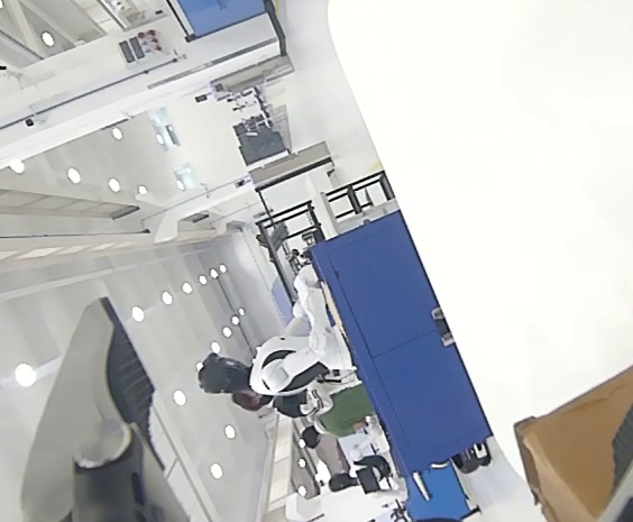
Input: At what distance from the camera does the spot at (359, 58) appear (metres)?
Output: 0.574 metres
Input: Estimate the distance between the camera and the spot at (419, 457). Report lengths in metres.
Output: 1.318 metres
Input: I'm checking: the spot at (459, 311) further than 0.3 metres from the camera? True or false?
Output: true
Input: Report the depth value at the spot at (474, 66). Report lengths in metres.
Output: 0.308 metres
